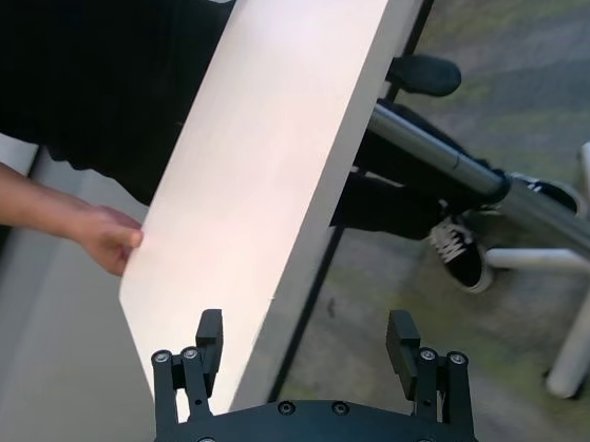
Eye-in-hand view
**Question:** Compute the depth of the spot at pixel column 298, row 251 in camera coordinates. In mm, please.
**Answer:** 206 millimetres

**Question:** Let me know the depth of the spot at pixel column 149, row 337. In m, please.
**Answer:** 0.350 metres

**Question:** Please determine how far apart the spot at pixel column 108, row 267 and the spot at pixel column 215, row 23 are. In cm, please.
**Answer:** 40.7 centimetres

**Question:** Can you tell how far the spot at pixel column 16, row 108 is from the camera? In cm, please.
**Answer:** 56.2 centimetres

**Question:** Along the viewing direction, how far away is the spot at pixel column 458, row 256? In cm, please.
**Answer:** 98.9 centimetres

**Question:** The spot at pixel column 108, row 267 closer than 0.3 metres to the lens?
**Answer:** nope

